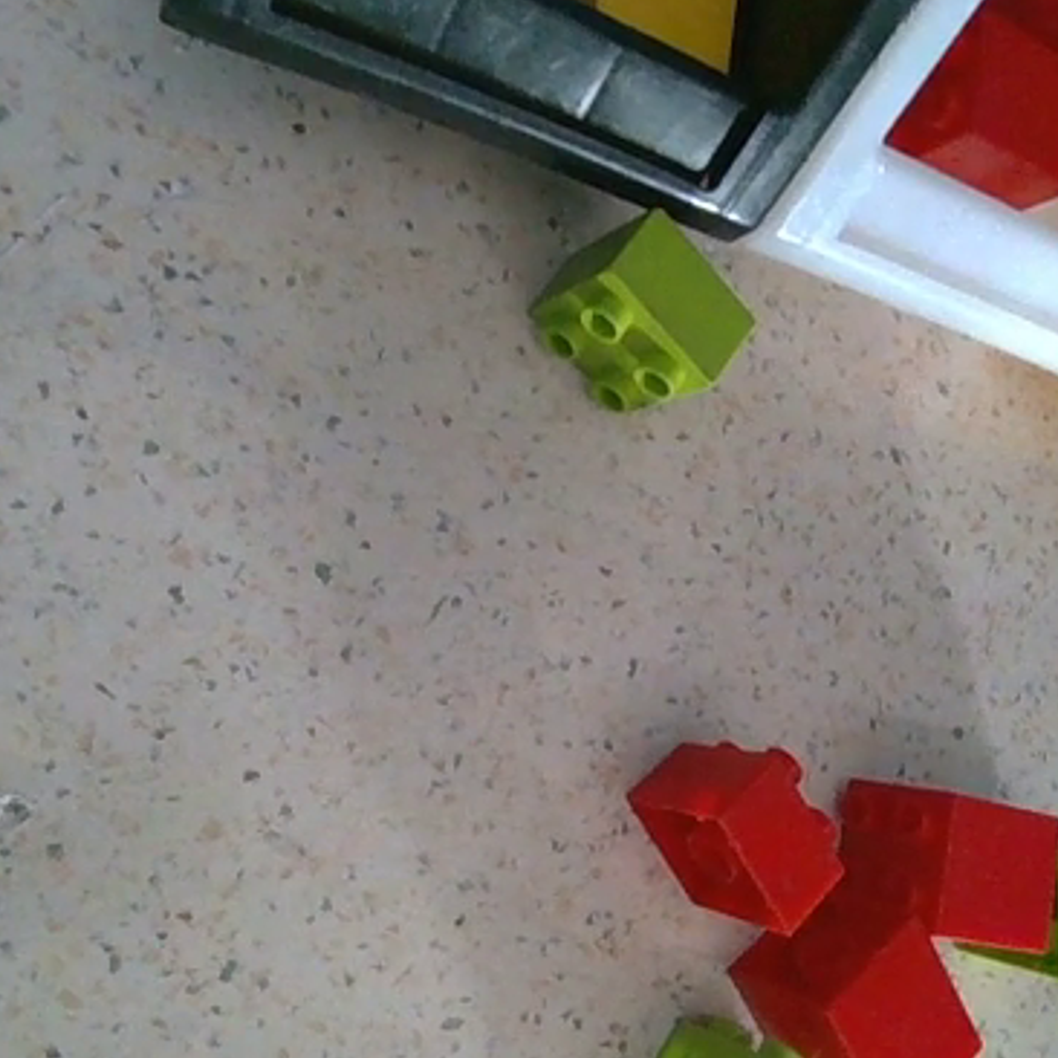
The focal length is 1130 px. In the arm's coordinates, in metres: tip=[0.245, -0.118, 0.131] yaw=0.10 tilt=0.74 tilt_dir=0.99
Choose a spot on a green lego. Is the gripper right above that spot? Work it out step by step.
Green lego: at (637, 310)
Where the gripper would land: (174, 816)
Error right in the picture ≈ 0.078 m
Error up in the picture ≈ 0.096 m
Picture right, in the arm's axes = (cos(yaw), sin(yaw)) = (cos(0.10), sin(0.10)) = (0.995, 0.100)
Picture up, in the arm's axes = (-sin(yaw), cos(yaw)) = (-0.100, 0.995)
Move = error right · picture right + error up · picture up = 0.078 · (0.995, 0.100) + 0.096 · (-0.100, 0.995) = (0.068, 0.103) m
Target = tip + move = (0.245, -0.118) + (0.068, 0.103) = (0.313, -0.015) m
Distance to move = √(0.068² + 0.103²) = 0.123 m
Lined up (within 0.02 m)? 0.123 ≥ 0.02, so no
